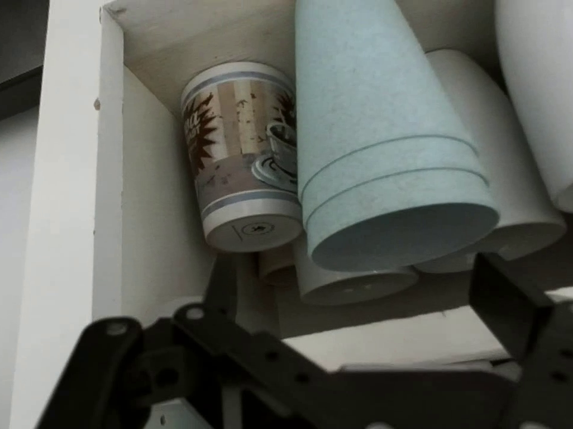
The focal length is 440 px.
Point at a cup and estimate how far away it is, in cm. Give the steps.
Pixel: (239, 115)
Opposite edges: (234, 62), (250, 251)
Size in the image = √((250 − 234)² + (251 − 62)²) = 190 px
Actual size ≈ 13.6 cm
Depth = focal length × actual size / size in the image = 440 × 13.6 / 190 = 31.5 cm
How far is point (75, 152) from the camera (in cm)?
21.8
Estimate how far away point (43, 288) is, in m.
0.19
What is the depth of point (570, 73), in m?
0.21
